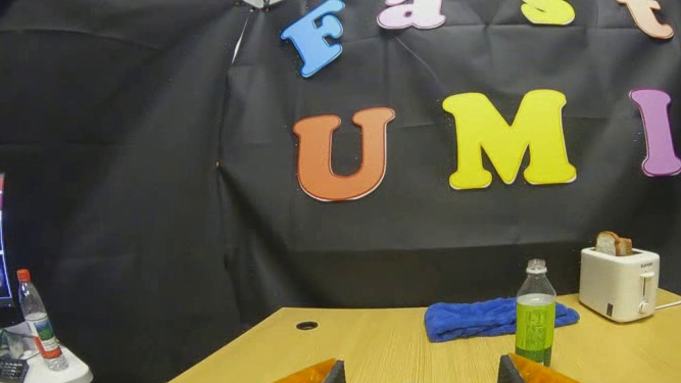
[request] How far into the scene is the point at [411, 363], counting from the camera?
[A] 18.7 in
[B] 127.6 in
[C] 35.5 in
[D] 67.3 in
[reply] A
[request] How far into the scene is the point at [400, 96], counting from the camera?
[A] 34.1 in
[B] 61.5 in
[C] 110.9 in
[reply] A
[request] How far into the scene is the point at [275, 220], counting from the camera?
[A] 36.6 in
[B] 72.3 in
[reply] A
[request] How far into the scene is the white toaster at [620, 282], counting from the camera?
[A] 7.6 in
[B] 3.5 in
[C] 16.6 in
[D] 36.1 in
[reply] C
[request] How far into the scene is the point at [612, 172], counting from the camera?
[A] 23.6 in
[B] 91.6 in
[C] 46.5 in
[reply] A
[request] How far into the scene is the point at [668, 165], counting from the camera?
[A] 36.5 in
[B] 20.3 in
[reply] B
